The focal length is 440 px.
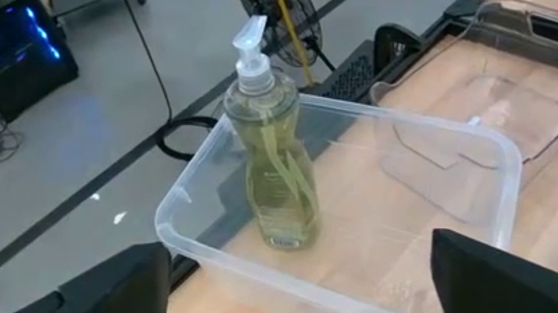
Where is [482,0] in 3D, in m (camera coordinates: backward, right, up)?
(-0.681, 0.307, 0.236)

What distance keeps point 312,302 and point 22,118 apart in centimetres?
224.6

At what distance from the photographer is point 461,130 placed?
1.199ft

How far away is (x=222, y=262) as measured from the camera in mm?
311

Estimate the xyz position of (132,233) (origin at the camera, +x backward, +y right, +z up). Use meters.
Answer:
(-1.540, -0.531, -0.278)

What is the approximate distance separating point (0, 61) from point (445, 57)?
2.082m

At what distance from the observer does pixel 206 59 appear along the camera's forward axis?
2.156 m

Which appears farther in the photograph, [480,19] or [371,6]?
[371,6]

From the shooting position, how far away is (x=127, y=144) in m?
1.850

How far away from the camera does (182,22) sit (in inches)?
95.35

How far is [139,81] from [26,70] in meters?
0.557

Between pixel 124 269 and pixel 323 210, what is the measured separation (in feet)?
1.407

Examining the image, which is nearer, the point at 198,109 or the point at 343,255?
the point at 343,255

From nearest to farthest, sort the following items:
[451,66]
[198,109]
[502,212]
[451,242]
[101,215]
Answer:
[451,242], [502,212], [451,66], [101,215], [198,109]

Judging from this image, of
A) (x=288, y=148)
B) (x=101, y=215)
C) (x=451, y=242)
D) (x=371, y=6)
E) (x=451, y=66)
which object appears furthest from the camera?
(x=371, y=6)

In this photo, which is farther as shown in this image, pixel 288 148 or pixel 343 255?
pixel 343 255

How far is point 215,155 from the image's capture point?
398mm

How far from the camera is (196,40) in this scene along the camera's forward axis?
89.65 inches

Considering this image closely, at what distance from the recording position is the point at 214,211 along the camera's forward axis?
1.325 feet

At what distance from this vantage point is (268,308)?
419 millimetres

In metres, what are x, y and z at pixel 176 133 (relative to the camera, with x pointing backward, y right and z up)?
(-1.787, -0.424, 0.093)

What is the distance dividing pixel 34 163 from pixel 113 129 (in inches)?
14.79

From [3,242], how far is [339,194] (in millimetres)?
1600
